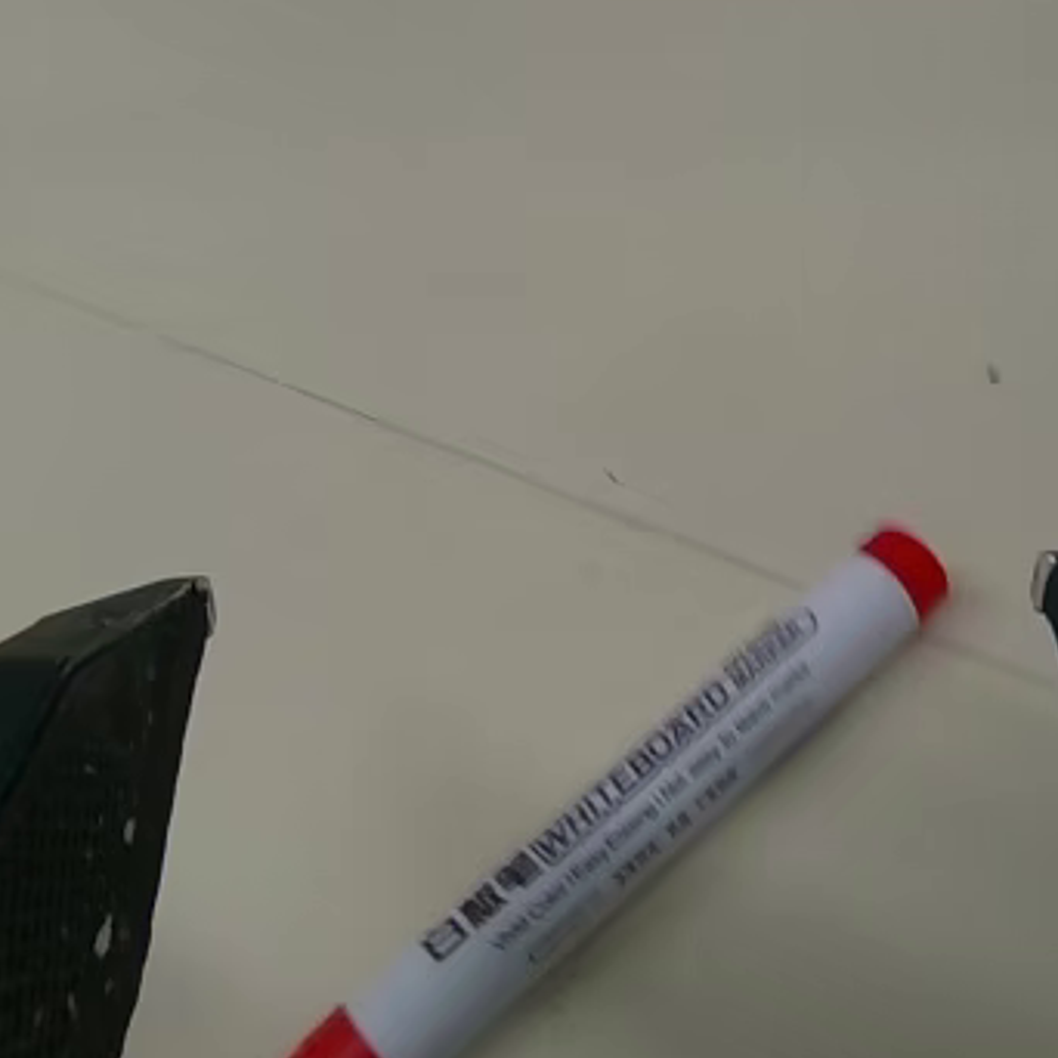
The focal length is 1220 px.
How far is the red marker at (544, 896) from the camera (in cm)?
16.7
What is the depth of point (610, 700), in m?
0.190
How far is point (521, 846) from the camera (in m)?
0.180
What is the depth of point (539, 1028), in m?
0.166
